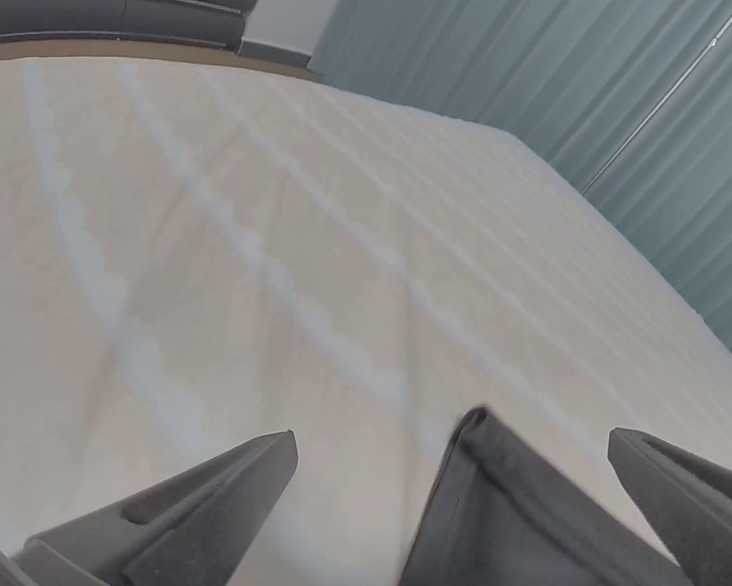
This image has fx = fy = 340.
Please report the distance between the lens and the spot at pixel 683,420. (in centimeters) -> The camera is 25.9 cm from the spot at pixel 683,420.
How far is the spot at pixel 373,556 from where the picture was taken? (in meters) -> That's 0.105 m.
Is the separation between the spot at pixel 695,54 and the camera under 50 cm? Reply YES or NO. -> NO
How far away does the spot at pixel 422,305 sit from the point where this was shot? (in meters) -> Around 0.209 m.
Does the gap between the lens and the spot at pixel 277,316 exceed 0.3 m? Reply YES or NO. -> NO
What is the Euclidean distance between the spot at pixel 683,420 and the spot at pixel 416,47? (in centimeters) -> Estimated: 173.0 cm.
